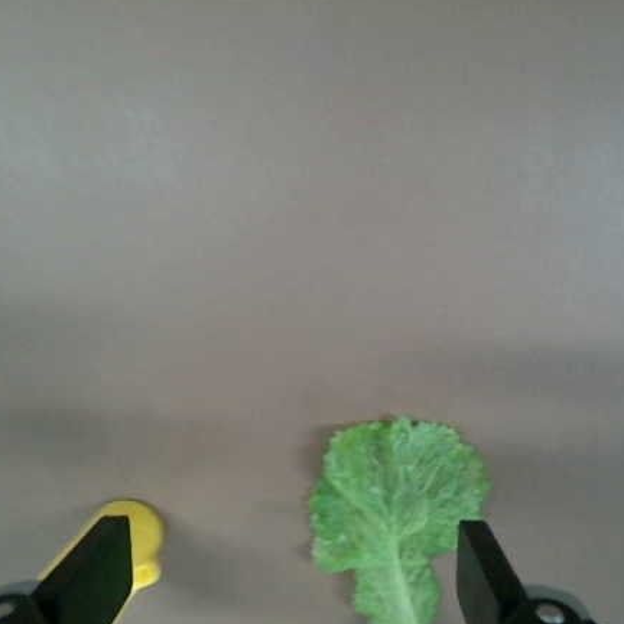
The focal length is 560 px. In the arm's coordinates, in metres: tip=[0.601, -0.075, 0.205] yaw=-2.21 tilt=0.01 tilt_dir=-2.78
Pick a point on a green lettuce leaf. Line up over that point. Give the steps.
Green lettuce leaf: pixel (392, 497)
Where the gripper would land: (313, 383)
Offset right in the image ≈ 0.050 m
Offset up in the image ≈ -0.072 m
Image right, in the arm's axes = (cos(yaw), sin(yaw)) = (cos(-2.21), sin(-2.21)) = (-0.597, -0.803)
Image up, in the arm's axes = (-sin(yaw), cos(yaw)) = (0.803, -0.597)
Move = offset right × image right + offset up × image up = 0.050 × (-0.597, -0.803) + (-0.072) × (0.803, -0.597) = (-0.088, 0.003) m
Goal = tip + move = (0.601, -0.075) + (-0.088, 0.003) = (0.513, -0.072) m
Length of the move = √((-0.088)² + 0.003²) = 0.088 m
Lined up before the move (within 0.02 m)? 0.088 ≥ 0.02, so no
